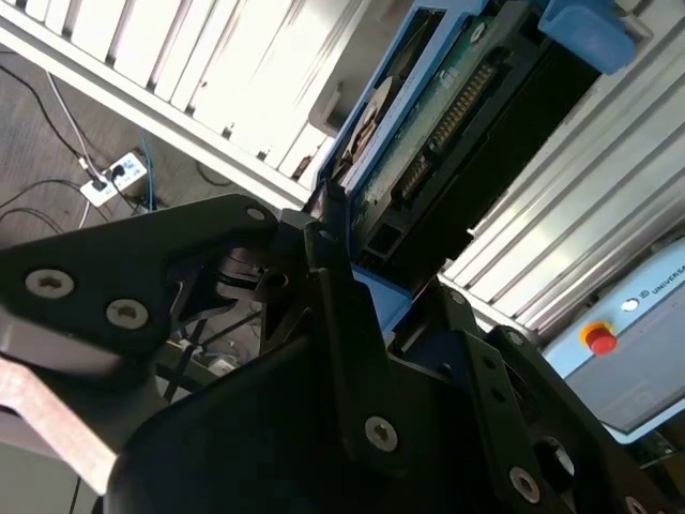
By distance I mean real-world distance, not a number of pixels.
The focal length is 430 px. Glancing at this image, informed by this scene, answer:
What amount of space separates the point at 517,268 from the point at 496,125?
1.374 feet

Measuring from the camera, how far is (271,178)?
17.42 inches

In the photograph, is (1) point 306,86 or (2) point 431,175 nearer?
(2) point 431,175

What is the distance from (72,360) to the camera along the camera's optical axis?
0.062 metres

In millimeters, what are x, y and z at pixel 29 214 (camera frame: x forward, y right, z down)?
(1421, -1052, -137)

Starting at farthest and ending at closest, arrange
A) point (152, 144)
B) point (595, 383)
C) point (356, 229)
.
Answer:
1. point (152, 144)
2. point (595, 383)
3. point (356, 229)

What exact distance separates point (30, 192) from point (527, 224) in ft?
5.034

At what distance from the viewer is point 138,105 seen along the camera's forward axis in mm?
408

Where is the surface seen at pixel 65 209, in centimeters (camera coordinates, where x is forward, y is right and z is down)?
(140.2, -91.6, -15.3)

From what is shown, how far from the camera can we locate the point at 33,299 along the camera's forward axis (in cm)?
6.3

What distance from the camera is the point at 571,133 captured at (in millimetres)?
409

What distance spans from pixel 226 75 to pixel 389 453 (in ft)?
1.311

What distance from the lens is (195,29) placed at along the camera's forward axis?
0.373 meters

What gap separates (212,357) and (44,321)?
1740 mm

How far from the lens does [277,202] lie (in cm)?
45.6

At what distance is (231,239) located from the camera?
0.325 ft

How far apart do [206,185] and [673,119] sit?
1214 mm

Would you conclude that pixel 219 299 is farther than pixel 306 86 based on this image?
No

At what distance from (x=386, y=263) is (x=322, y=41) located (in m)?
0.313

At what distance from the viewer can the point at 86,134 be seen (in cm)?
127.5

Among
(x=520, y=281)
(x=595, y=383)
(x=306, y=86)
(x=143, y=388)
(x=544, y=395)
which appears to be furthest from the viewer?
(x=595, y=383)

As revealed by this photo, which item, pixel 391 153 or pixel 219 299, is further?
pixel 391 153

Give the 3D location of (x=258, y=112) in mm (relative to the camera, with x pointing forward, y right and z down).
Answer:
(409, -79, -137)
